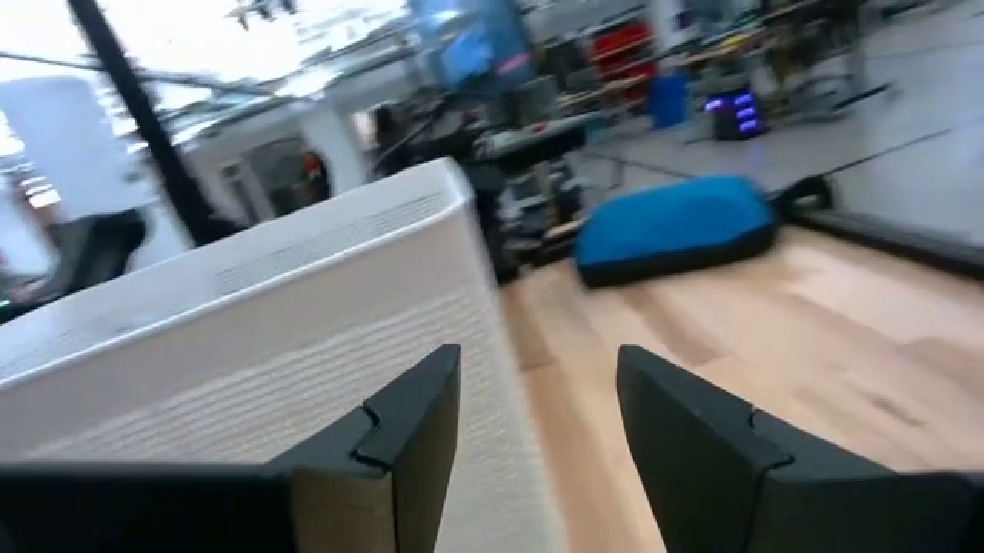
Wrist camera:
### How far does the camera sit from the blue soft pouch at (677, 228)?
60.3 centimeters

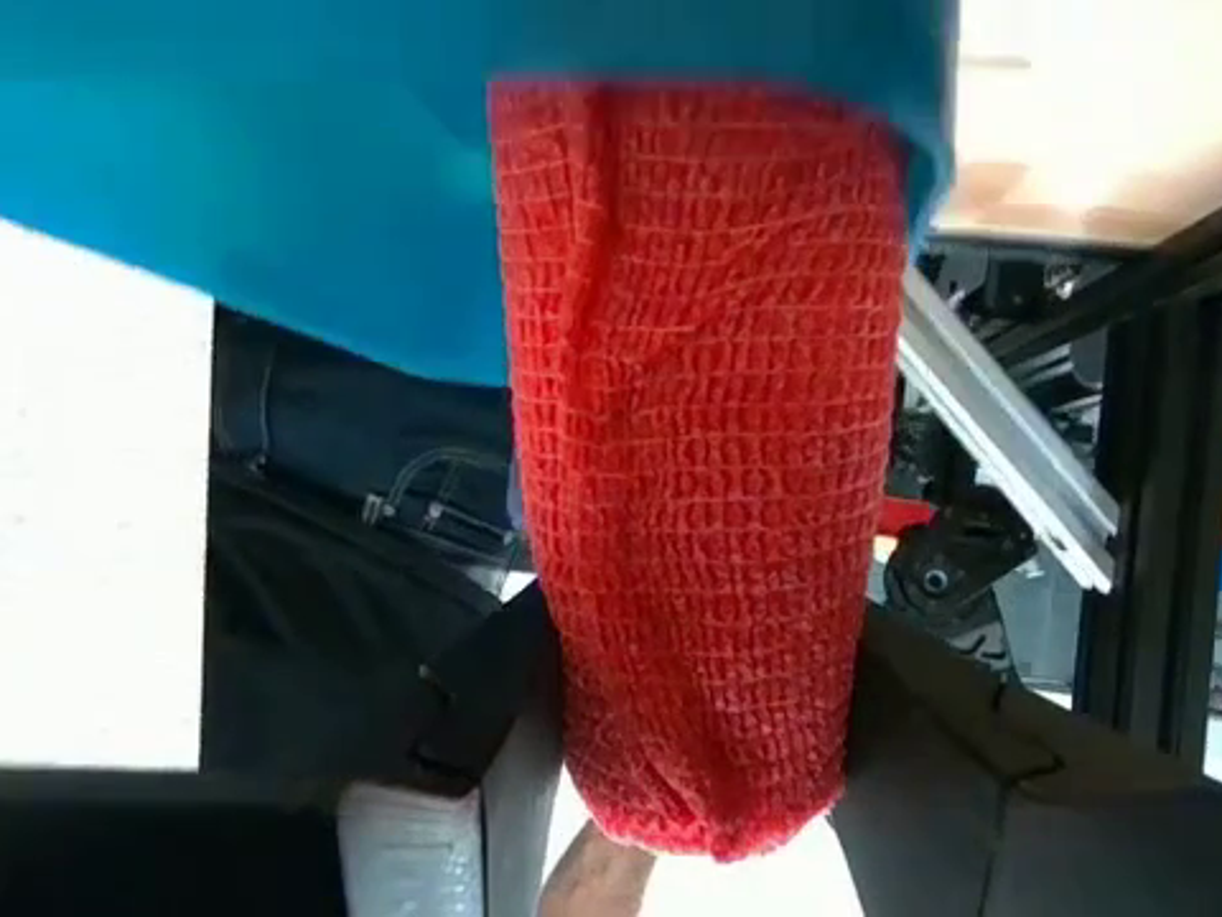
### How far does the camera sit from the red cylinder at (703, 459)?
8.0 centimeters

